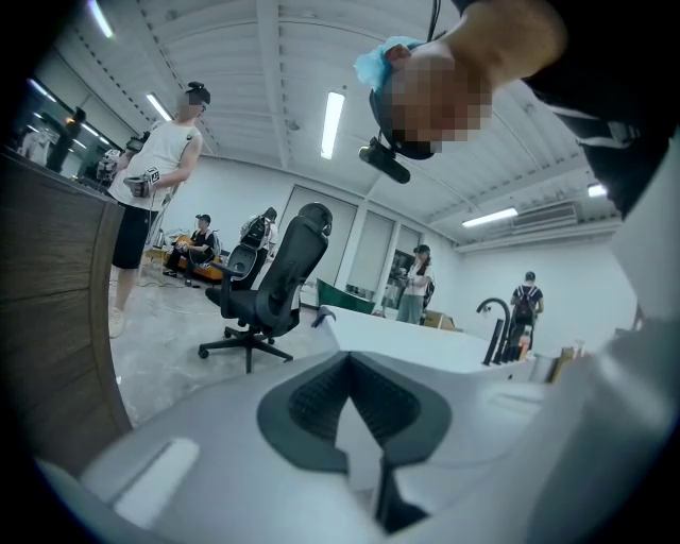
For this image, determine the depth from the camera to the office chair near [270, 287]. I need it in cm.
Roughly 79 cm.
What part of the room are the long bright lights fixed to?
Ceiling
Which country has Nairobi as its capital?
Nairobi is the capital of Kenya.
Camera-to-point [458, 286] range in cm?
I'd estimate 383 cm.
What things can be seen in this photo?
There is a black office chair, several people, a black curved tap, a wooden-sided piece of furniture, ceiling lights and dark gripper jaws.
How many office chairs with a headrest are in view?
There is one office chair with a headrest.
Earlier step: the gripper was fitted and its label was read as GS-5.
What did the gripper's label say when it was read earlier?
The gripper's label said GS-5.
